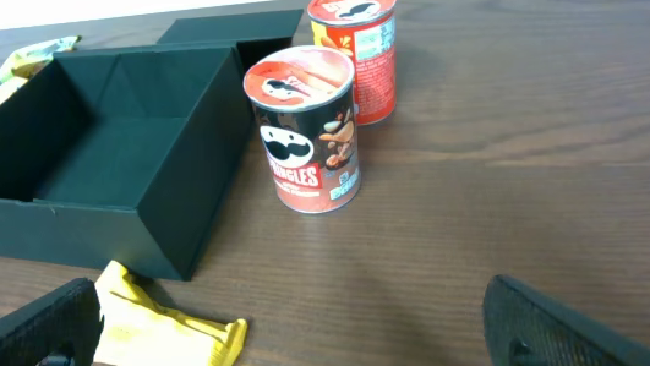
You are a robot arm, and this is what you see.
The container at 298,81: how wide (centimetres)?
6.3 centimetres
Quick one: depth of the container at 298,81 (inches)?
9.9 inches
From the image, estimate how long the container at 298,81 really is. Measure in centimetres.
11.8 centimetres
